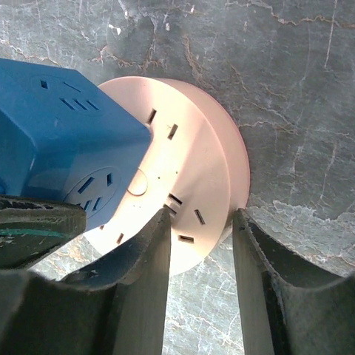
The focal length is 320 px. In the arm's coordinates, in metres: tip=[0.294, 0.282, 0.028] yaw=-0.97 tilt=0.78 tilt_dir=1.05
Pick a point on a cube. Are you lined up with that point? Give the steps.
Cube: pixel (27, 140)
Going straight down, the gripper lands at: (202, 214)
Offset right in the image ≈ -0.031 m
Offset up in the image ≈ 0.038 m
Image right, in the arm's axes = (cos(yaw), sin(yaw)) = (cos(-0.97), sin(-0.97)) = (0.565, -0.825)
Image up, in the arm's axes = (-sin(yaw), cos(yaw)) = (0.825, 0.565)
Move = offset right * image right + offset up * image up = -0.031 * (0.565, -0.825) + 0.038 * (0.825, 0.565) = (0.014, 0.047) m
New position = tip + move = (0.294, 0.282) + (0.014, 0.047) = (0.308, 0.329) m
Distance to move = sqrt(0.014^2 + 0.047^2) = 0.049 m
Lined up (within 0.02 m)? 0.049 >= 0.02, so no
